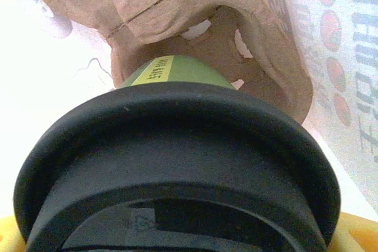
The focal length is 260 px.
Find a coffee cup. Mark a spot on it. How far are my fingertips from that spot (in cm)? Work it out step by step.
Where the fingertips would meet: pixel (173, 218), depth ≈ 9.3 cm
Coffee cup: pixel (175, 153), depth ≈ 6.0 cm
Forward = object depth - fingertip depth = 6.0 - 9.3 = -3.3 cm
Right of the fingertips ≈ 0.0 cm
Down from the fingertips ≈ -2.7 cm
Total distance = sqrt(forward^2 + right^2 + down^2) = sqrt((-3.3)^2 + 0.0^2 + (-2.7)^2) = 4.3 cm
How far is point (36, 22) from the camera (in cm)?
18.8
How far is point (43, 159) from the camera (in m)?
0.066
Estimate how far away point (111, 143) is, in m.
0.064
